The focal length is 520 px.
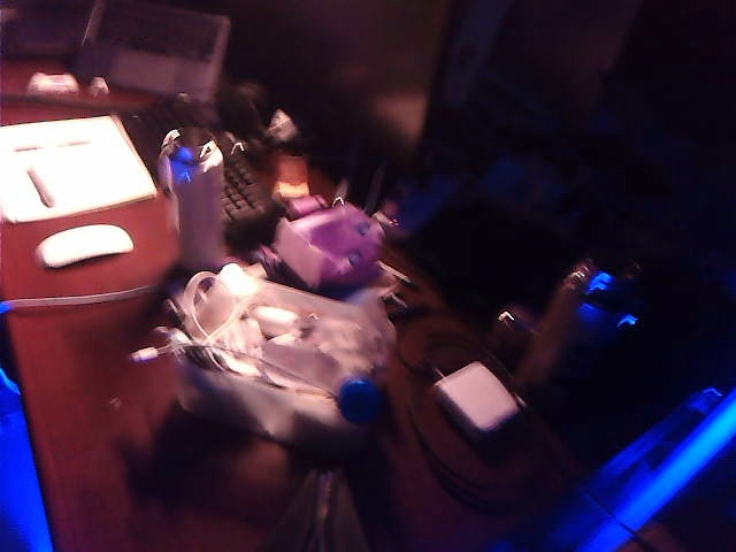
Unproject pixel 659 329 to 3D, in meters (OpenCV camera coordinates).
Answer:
(0.451, 0.087, 0.832)

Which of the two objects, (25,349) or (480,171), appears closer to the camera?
(25,349)

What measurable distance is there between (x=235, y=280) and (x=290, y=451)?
216 millimetres

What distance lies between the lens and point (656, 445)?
654 millimetres

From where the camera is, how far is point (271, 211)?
836 mm

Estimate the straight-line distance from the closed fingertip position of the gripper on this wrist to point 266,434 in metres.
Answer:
0.507

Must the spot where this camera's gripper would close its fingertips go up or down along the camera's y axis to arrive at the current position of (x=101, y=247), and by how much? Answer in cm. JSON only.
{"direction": "up", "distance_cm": 7.5}

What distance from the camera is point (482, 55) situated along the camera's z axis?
1.359m

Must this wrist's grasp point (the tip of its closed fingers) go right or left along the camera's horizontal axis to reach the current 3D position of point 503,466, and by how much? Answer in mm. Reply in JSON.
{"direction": "right", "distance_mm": 154}

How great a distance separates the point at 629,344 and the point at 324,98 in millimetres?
670

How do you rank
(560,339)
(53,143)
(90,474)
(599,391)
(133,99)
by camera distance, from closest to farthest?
(90,474)
(560,339)
(599,391)
(53,143)
(133,99)

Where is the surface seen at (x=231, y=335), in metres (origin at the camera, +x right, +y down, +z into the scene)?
(-0.160, 0.068, 0.586)

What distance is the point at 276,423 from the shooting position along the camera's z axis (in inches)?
21.93

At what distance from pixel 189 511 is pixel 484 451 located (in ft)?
1.054

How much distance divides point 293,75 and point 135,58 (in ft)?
1.402

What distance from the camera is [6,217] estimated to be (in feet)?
2.578

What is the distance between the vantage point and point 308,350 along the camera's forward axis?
57.7cm

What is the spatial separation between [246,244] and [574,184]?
0.670 metres

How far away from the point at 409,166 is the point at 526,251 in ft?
0.914

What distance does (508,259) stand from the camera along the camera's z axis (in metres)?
0.910

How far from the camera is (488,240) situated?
0.946 metres

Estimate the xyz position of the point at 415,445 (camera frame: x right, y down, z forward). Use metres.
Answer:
(0.047, 0.195, 0.596)

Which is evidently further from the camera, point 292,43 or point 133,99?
point 133,99

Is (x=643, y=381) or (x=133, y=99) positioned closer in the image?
(x=643, y=381)

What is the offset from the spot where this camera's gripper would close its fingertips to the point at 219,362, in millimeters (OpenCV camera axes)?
(-150, 53, 440)

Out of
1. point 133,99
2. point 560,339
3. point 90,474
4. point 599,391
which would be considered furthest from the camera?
point 133,99

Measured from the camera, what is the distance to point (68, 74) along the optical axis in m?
1.188
